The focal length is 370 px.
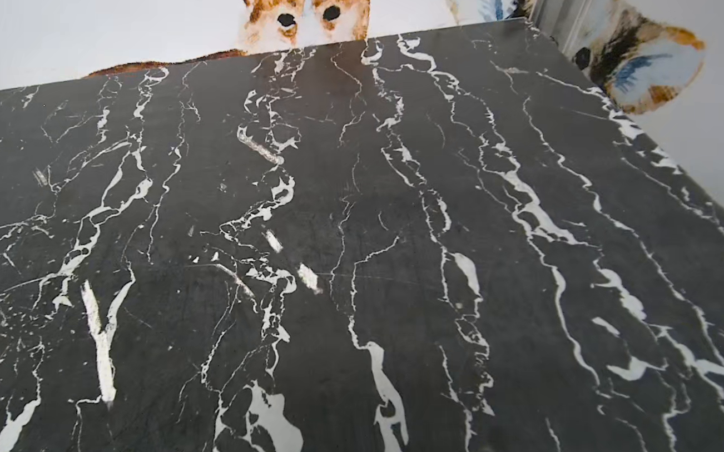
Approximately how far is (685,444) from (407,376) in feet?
0.355

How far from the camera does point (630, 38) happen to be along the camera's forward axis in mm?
390

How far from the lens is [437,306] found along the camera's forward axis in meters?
0.205

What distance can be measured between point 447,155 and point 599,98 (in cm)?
13.5

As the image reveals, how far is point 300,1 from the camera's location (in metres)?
0.401

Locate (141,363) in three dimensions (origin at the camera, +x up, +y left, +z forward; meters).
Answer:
(-0.067, 0.115, 0.173)

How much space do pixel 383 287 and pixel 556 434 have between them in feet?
0.316

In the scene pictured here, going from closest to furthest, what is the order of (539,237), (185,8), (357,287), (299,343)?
(299,343)
(357,287)
(539,237)
(185,8)

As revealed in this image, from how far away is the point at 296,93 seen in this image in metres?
0.346

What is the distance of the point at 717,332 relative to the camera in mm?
204

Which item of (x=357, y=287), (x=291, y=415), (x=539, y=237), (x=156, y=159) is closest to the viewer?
(x=291, y=415)

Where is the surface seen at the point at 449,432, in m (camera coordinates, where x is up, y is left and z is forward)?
(-0.084, -0.036, 0.164)

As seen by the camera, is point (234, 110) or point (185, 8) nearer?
point (234, 110)

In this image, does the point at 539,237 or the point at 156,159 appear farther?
the point at 156,159

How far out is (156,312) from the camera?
0.634ft

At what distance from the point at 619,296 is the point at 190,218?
251 mm

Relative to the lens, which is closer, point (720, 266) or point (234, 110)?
point (720, 266)

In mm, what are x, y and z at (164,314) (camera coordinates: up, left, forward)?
(-47, 112, 192)

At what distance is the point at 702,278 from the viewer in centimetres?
22.4

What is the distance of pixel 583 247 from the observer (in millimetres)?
236

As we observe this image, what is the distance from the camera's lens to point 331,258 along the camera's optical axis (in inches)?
8.80

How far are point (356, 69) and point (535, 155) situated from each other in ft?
0.580

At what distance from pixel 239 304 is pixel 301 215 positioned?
0.235ft
